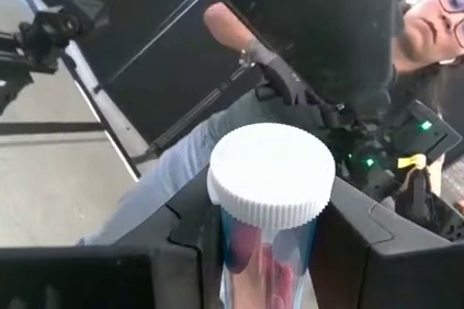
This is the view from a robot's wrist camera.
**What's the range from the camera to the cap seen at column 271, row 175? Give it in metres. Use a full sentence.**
From where the picture was taken, the cap seen at column 271, row 175 is about 0.072 m away.

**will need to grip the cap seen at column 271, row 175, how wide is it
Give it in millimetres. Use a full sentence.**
A grasp on the cap seen at column 271, row 175 requires a jaw opening of about 25 mm.

